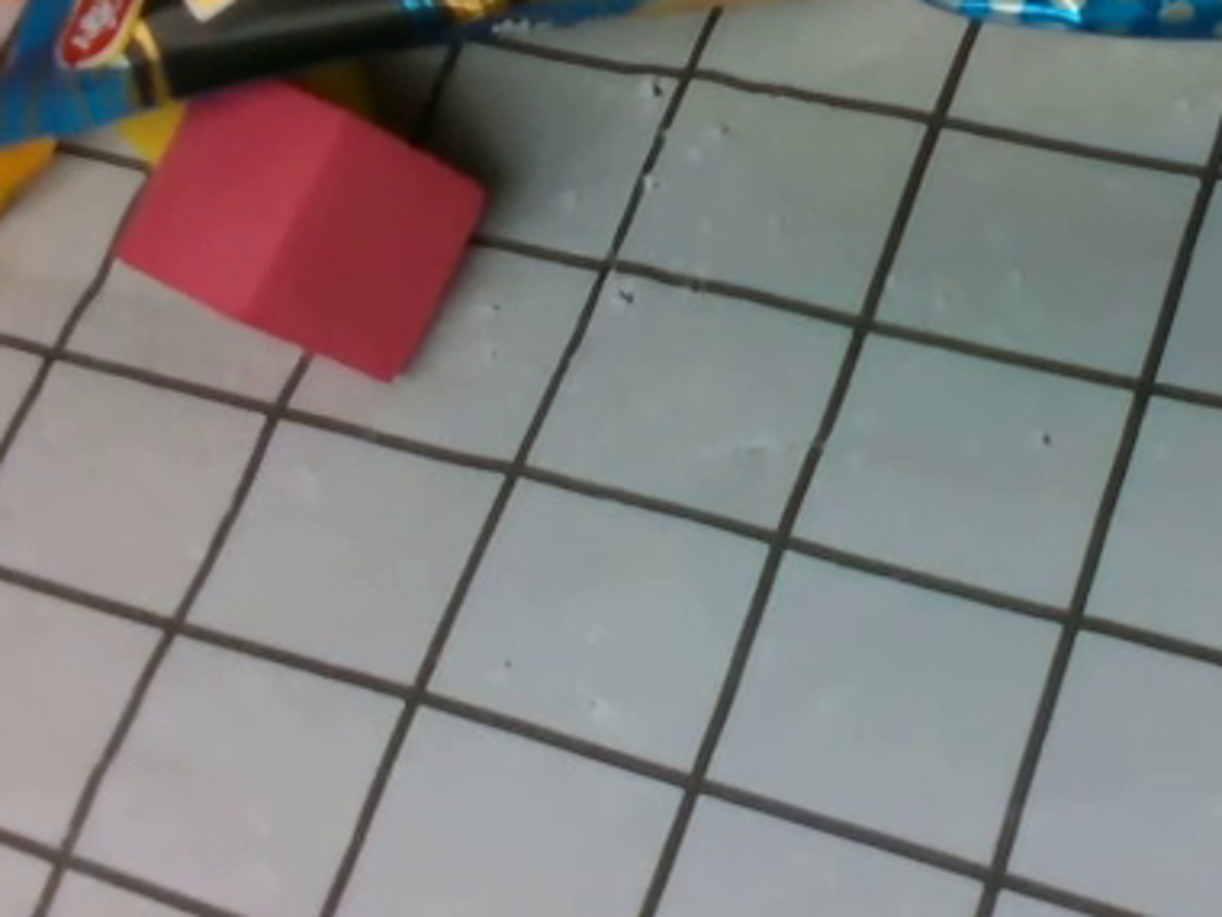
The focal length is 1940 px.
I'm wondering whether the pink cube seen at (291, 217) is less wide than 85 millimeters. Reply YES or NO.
YES
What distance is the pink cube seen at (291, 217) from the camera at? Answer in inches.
approx. 11.6 inches
